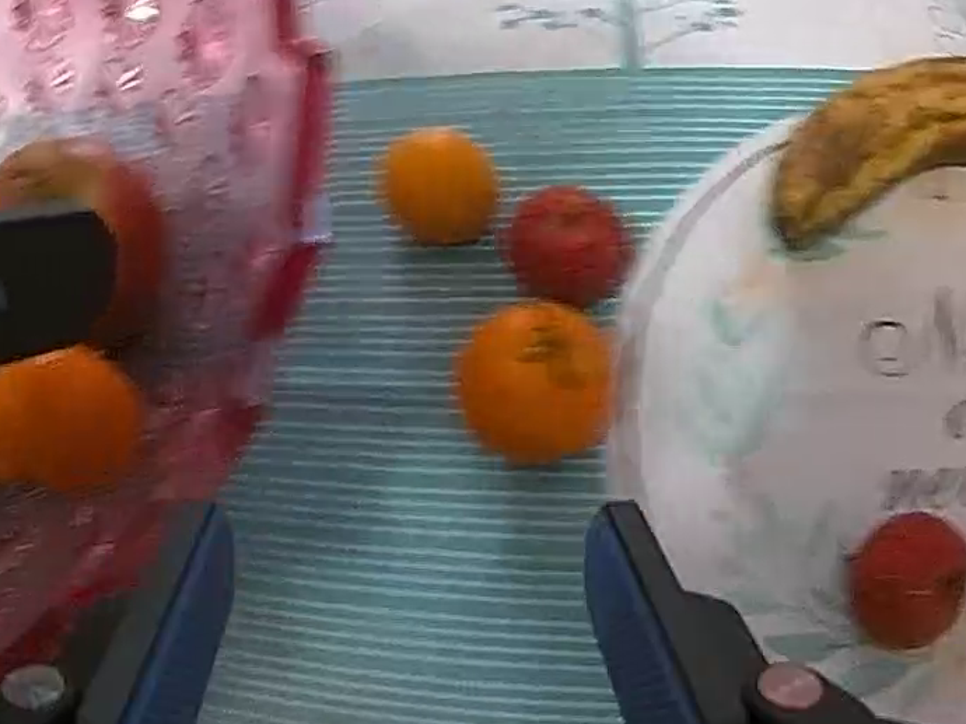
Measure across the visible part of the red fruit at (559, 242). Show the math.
Physical size: about 3.5 cm
Endpoints: (503, 228), (630, 261)
Size in the image = sqrt((630 - 503)^2 + (261 - 228)^2) = 131 px
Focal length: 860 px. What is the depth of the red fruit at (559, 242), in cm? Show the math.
Distance = focal length * physical size / size in the image = 860 * 3.5 / 131 = 23.0 cm
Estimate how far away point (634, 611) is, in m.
0.093
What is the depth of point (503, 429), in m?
0.203
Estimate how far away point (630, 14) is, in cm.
27.9
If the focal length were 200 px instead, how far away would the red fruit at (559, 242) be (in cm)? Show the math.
Distance = focal length * physical size / size in the image = 200 * 3.5 / 131 = 5.3 cm
